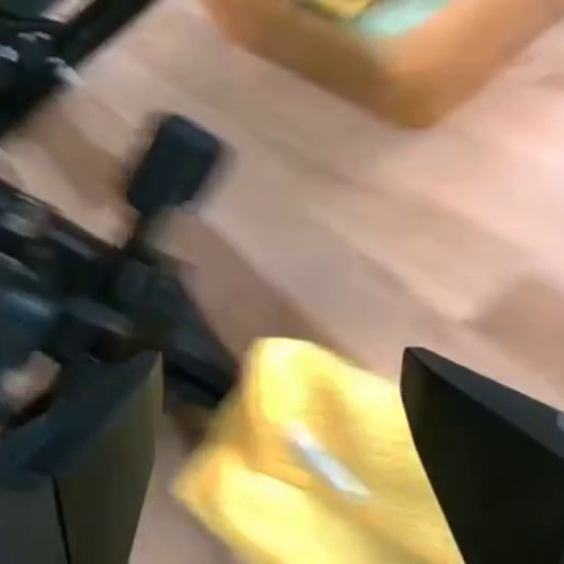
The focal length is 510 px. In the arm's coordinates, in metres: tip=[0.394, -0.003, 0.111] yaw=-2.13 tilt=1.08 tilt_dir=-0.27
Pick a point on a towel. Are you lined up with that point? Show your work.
Towel: at (317, 456)
Going straight down, the gripper lands at: (394, 475)
Offset right in the image ≈ -0.024 m
Offset up in the image ≈ 0.008 m
Image right, in the arm's axes = (cos(yaw), sin(yaw)) = (cos(-2.13), sin(-2.13)) = (-0.531, -0.848)
Image up, in the arm's axes = (-sin(yaw), cos(yaw)) = (0.848, -0.531)
Move = offset right × image right + offset up × image up = -0.024 × (-0.531, -0.848) + 0.008 × (0.848, -0.531) = (0.020, 0.016) m
New position = tip + move = (0.394, -0.003) + (0.020, 0.016) = (0.414, 0.013) m
Length of the move = √(0.020² + 0.016²) = 0.026 m
Lined up (within 0.02 m)? 0.026 ≥ 0.02, so no
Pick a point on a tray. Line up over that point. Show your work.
Tray: at (411, 49)
Going straight down, the gripper lands at: (394, 475)
Offset right in the image ≈ 0.049 m
Offset up in the image ≈ 0.193 m
Image right, in the arm's axes = (cos(yaw), sin(yaw)) = (cos(-2.13), sin(-2.13)) = (-0.531, -0.848)
Image up, in the arm's axes = (-sin(yaw), cos(yaw)) = (0.848, -0.531)
Move = offset right × image right + offset up × image up = 0.049 × (-0.531, -0.848) + 0.193 × (0.848, -0.531) = (0.138, -0.144) m
New position = tip + move = (0.394, -0.003) + (0.138, -0.144) = (0.532, -0.147) m
Length of the move = √(0.138² + (-0.144)²) = 0.199 m
Lined up to begin with (within 0.02 m)? 0.199 ≥ 0.02, so no
